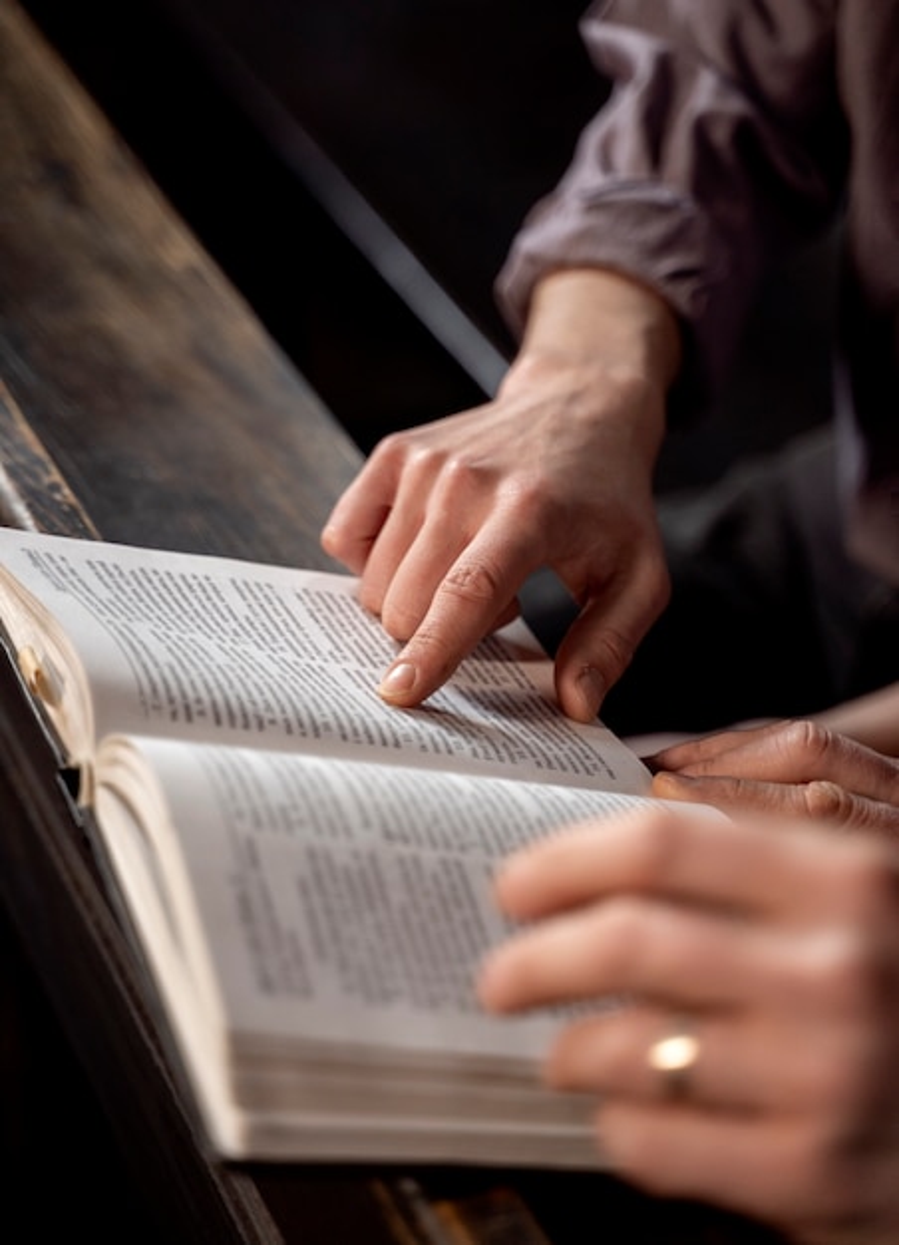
the gold ring depth estimate: 55.1 centimetres.
the surface at (x=241, y=714) depth estimate: 69.5 centimetres.
the surface at (x=227, y=1007) depth estimate: 56.5 centimetres.
the surface at (x=203, y=955) depth estimate: 57.4 centimetres.
